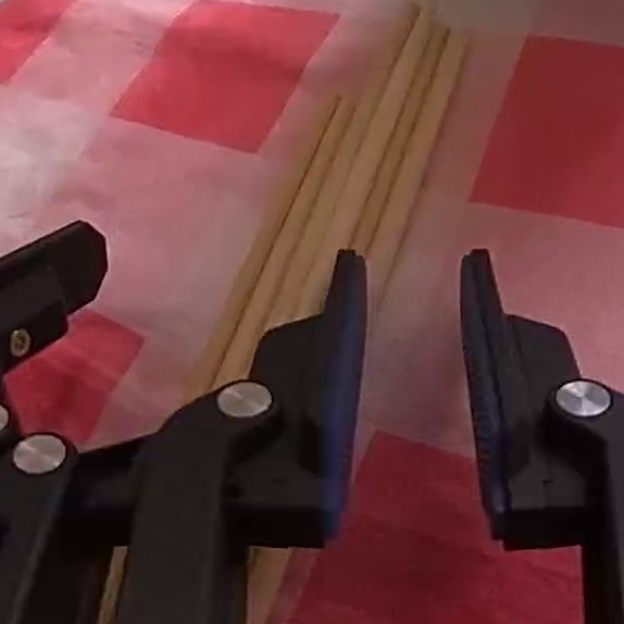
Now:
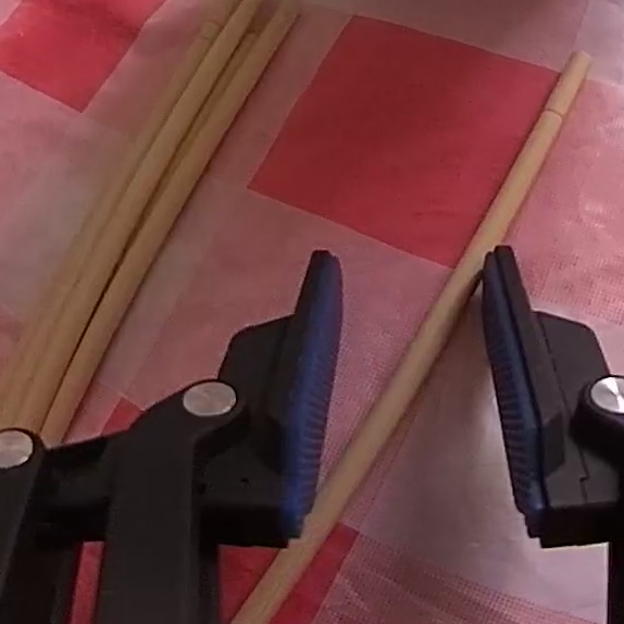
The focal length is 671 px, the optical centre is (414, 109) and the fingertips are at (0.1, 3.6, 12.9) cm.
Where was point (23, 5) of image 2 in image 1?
[155, 61]
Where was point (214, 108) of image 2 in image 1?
[410, 134]
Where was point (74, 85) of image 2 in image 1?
[238, 129]
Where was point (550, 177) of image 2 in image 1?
out of view
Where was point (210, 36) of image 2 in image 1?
[386, 69]
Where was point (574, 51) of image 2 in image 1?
out of view
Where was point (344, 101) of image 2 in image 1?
[542, 111]
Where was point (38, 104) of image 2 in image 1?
[198, 152]
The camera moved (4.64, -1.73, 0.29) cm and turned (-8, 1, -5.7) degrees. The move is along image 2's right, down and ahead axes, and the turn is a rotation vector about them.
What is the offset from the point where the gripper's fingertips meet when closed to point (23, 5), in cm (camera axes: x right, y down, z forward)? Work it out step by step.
In image 1: (155, 61)
Lens distortion: too large to triangulate
Depth ~ 19.4 cm
Right of the camera ~ -13.0 cm
Down from the camera ~ -3.4 cm
From the fingertips = (right, down, depth) - fingertips = (-13.0, -3.4, 19.4) - (0.1, 3.6, 12.9) = (-13.1, -7.0, 6.5) cm
If I closed now, would that point be between the fingertips? no
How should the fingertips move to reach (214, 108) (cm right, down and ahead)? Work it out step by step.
In image 1: (410, 134)
Lens distortion: small
With the camera's turn undone = (410, 134) rotated by (8, -1, 5.7) degrees = (400, 39)
Disparity in x = 400 - 214 = 186 px
Pixels from centre = 400 - 414 = -14 px
Depth = (focal length * move right - pixels from centre * move ahead) / disparity = (671 * 4.64 - (-14) * 0.29) / 186 = (3113.44 - (-4.06)) / 186 = 3117.5 / 186 = 16.8 cm
Right of the camera = (x - centre x) * depth / focal length = (214 - 414) * 16.8 / 671 = -5.0 cm
Down from the camera = (y - centre y) * depth / focal length = (108 - 109) * 16.8 / 671 = 0.0 cm
From the fingertips = (right, down, depth) - fingertips = (-5.0, 0.0, 16.8) - (0.1, 3.6, 12.9) = (-5.1, -3.6, 3.9) cm
If I closed now, would that point be between the fingertips? no
